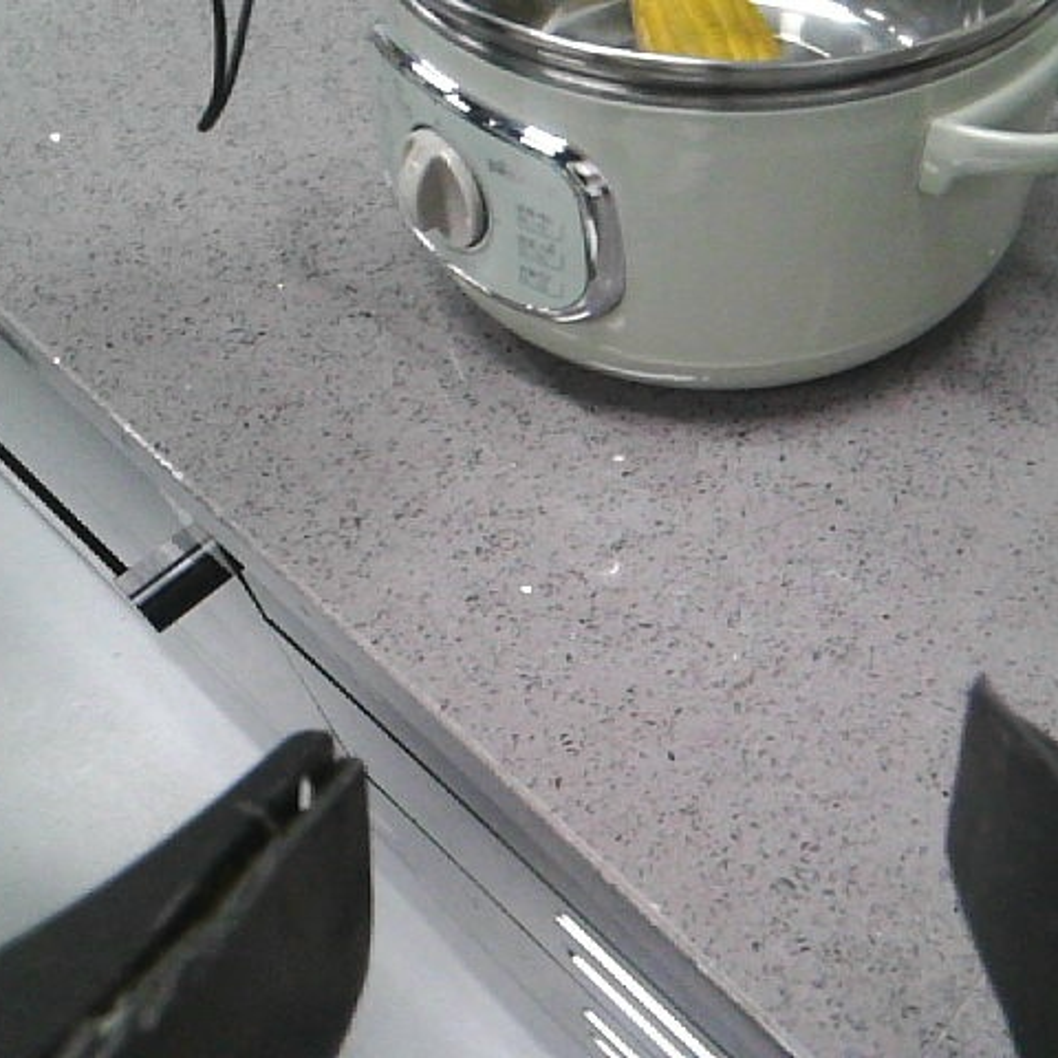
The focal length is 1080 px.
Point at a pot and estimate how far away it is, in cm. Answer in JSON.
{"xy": [675, 221], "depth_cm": 32.1}
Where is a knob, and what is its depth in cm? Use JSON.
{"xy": [441, 197], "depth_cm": 34.6}
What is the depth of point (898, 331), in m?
0.377
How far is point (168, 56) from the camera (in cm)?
54.3
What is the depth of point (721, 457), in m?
0.393
